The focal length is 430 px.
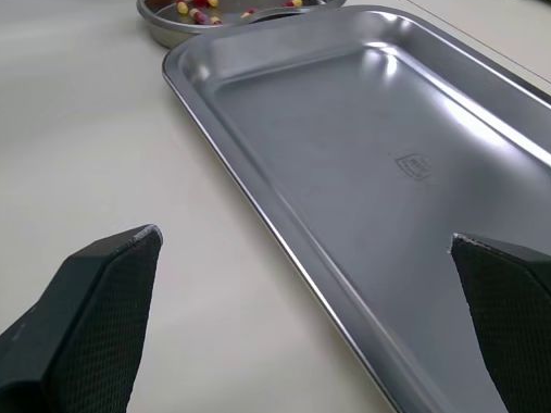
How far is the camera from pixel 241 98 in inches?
11.27

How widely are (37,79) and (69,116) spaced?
55mm

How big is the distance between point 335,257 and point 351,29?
214 millimetres

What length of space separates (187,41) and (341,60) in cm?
11.9

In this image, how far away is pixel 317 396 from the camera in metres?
0.158

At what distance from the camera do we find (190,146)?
9.94 inches

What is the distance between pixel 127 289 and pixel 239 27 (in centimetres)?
26.6

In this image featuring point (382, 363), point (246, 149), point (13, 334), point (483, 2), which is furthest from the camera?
point (483, 2)

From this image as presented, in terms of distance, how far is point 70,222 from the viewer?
209 mm

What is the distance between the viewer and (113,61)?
31.4cm

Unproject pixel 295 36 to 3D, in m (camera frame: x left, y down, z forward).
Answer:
(-0.014, -0.127, 0.318)

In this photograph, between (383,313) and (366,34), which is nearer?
(383,313)

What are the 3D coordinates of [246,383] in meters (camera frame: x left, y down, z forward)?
(0.011, 0.068, 0.160)

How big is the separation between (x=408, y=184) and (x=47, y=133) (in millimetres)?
218

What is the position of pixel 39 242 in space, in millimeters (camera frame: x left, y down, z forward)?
(113, 18, 200)

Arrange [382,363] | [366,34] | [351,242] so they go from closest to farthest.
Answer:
1. [382,363]
2. [351,242]
3. [366,34]

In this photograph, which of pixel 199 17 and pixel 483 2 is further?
pixel 483 2

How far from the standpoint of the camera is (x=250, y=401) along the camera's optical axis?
6.12 inches

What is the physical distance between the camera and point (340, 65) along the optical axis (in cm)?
32.6

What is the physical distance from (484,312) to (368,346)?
0.223 feet

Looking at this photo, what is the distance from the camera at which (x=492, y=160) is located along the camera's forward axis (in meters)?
0.264

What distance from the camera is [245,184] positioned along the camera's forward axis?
202 millimetres

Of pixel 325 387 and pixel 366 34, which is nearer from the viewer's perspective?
pixel 325 387
